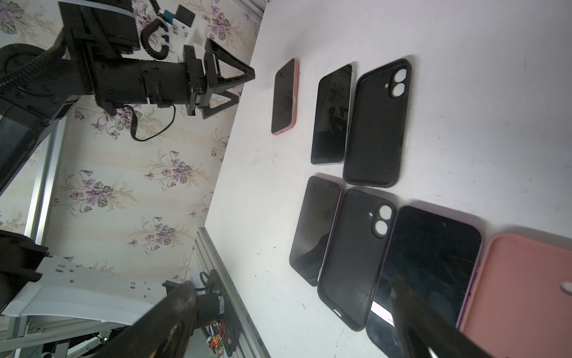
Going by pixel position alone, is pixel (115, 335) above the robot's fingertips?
no
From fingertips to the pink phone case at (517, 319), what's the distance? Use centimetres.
19.0
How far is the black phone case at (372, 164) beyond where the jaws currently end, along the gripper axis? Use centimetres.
17.8
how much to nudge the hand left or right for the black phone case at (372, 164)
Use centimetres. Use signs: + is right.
10.8
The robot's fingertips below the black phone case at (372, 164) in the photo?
yes
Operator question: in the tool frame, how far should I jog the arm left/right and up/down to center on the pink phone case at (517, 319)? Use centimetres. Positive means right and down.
[17.4, 7.0]
